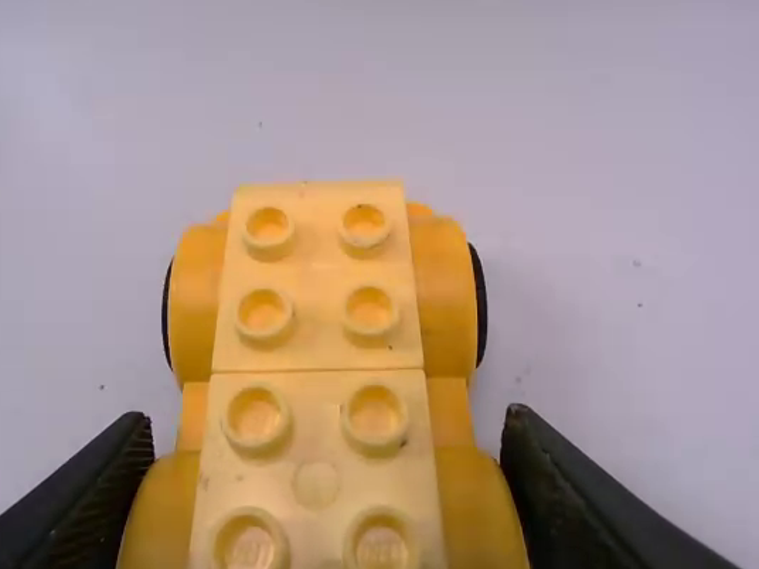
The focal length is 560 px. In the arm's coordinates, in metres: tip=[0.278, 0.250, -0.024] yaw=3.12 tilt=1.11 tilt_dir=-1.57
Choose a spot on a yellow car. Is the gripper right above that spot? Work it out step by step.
Yellow car: pixel (319, 316)
Where the gripper would land: (324, 442)
Offset right in the picture ≈ 0.001 m
Offset up in the picture ≈ 0.011 m
Picture right, in the arm's axes = (cos(yaw), sin(yaw)) = (cos(3.12), sin(3.12)) = (-1.000, 0.022)
Picture up, in the arm's axes = (-sin(yaw), cos(yaw)) = (-0.022, -1.000)
Move = offset right × picture right + offset up × picture up = 0.001 × (-1.000, 0.022) + 0.011 × (-0.022, -1.000) = (-0.001, -0.011) m
New position = tip + move = (0.278, 0.250) + (-0.001, -0.011) = (0.277, 0.239) m
Distance to move = √((-0.001)² + (-0.011)²) = 0.011 m
Lined up (within 0.02 m)? 0.011 < 0.02, so yes
